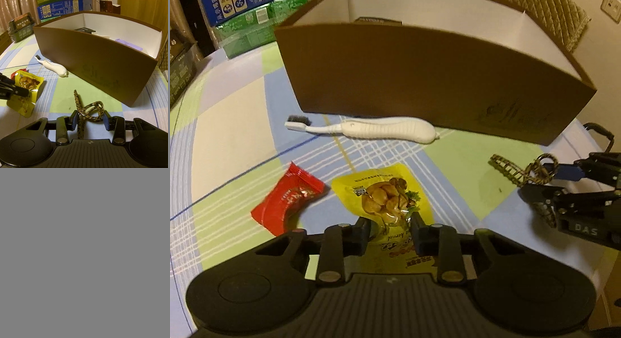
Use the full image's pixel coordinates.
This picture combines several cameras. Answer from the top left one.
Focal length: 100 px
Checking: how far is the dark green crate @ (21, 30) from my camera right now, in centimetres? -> 46.9 cm
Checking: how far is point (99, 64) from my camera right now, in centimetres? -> 16.3 cm
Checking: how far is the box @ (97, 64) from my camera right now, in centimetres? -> 16.7 cm
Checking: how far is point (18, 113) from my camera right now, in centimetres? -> 19.1 cm
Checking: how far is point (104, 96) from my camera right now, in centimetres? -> 20.5 cm
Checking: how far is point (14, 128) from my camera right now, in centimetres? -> 16.5 cm
